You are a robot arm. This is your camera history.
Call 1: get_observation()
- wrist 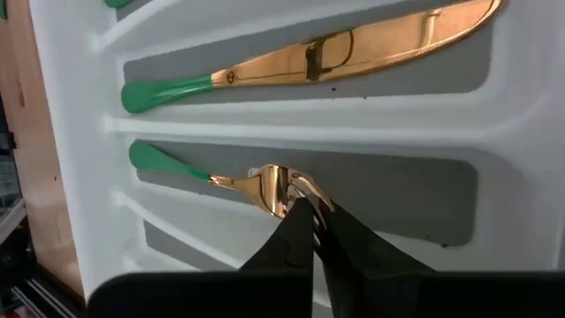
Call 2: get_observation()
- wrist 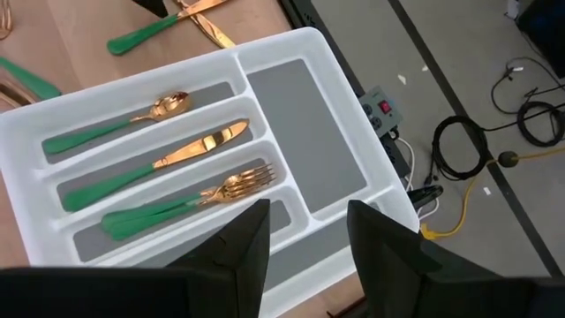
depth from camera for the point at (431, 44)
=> 1.675 metres
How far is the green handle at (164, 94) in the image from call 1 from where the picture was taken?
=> 0.184 metres
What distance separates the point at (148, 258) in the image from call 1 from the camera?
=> 0.239 metres
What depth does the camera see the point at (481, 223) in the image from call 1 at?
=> 0.103 metres
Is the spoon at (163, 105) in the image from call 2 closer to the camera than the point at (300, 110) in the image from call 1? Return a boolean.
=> false
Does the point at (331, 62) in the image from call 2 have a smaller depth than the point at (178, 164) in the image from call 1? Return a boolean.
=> false
